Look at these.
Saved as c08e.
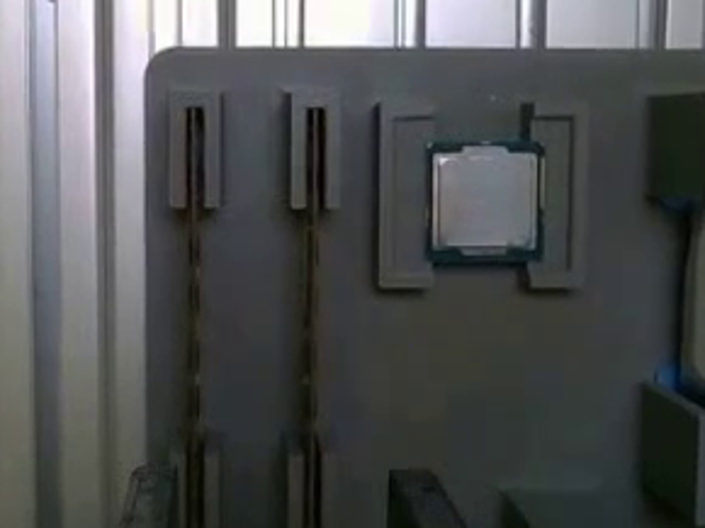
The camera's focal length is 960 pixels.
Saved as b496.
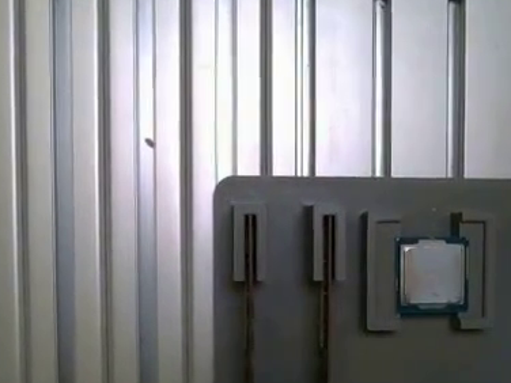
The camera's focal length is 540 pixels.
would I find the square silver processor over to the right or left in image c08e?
Right
